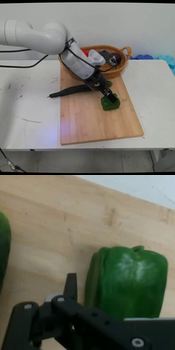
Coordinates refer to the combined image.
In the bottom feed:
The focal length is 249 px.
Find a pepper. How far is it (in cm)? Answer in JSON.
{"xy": [127, 280], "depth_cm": 19.7}
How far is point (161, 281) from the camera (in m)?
0.204
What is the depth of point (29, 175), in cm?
26.6
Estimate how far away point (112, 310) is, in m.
0.194
